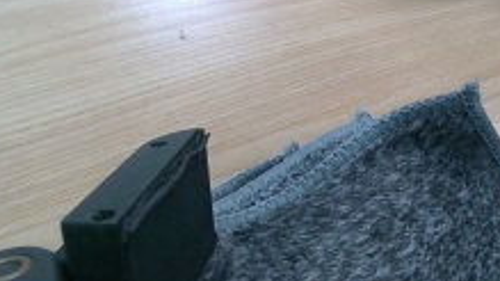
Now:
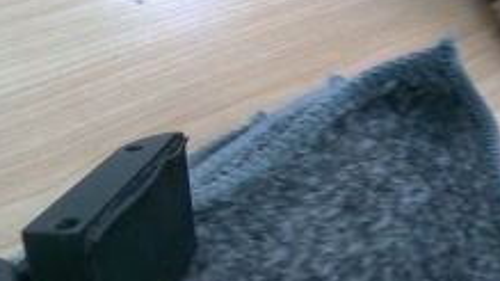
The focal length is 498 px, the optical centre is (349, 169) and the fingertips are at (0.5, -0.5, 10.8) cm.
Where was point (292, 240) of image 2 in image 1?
[324, 262]
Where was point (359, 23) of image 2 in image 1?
[385, 65]
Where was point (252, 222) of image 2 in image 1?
[287, 245]
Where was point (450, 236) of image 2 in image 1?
[469, 265]
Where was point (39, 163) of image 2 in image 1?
[89, 182]
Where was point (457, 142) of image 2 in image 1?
[476, 179]
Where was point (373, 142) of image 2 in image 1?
[399, 176]
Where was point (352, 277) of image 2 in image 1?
out of view
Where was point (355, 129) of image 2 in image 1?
[383, 163]
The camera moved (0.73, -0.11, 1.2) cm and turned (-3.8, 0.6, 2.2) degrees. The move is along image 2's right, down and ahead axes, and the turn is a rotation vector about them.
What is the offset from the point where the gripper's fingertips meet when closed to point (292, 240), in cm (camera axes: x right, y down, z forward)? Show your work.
In image 1: (324, 262)
Lens distortion: small
Corrected for the turn = (324, 262) rotated by (3.8, -0.6, -2.2) degrees = (322, 229)
Parallax in x = 322 − 292 = 30 px
Pixels from centre = 322 − 349 = -27 px
Depth = (focal length × move right − pixels from centre × move ahead) / parallax = (498 × 0.73 − (-27) × 1.2) / 30 = (363.54 − (-32.4)) / 30 = 395.94 / 30 = 13.2 cm
Right of the camera = (x − centre x) × depth / focal length = (292 − 349) × 13.2 / 498 = -1.5 cm
Down from the camera = (y − centre y) × depth / focal length = (240 − 169) × 13.2 / 498 = 1.9 cm
From the fingertips = (right, down, depth) − fingertips = (-1.5, 1.9, 13.2) − (0.5, -0.5, 10.8) = (-2.0, 2.4, 2.4) cm
Would closing now pinch that exact spot? no
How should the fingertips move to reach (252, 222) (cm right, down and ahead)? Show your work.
In image 1: (287, 245)
Lens distortion: small
Corrected for the turn = (287, 245) rotated by (3.8, -0.6, -2.2) degrees = (285, 214)
Parallax in x = 285 − 252 = 33 px
Pixels from centre = 285 − 349 = -64 px
Depth = (focal length × move right − pixels from centre × move ahead) / parallax = (498 × 0.73 − (-64) × 1.2) / 33 = (363.54 − (-76.8)) / 33 = 440.34 / 33 = 13.3 cm
Right of the camera = (x − centre x) × depth / focal length = (252 − 349) × 13.3 / 498 = -2.6 cm
Down from the camera = (y − centre y) × depth / focal length = (222 − 169) × 13.3 / 498 = 1.4 cm
From the fingertips = (right, down, depth) − fingertips = (-2.6, 1.4, 13.3) − (0.5, -0.5, 10.8) = (-3.1, 1.9, 2.5) cm
Would closing now pinch that exact spot? no
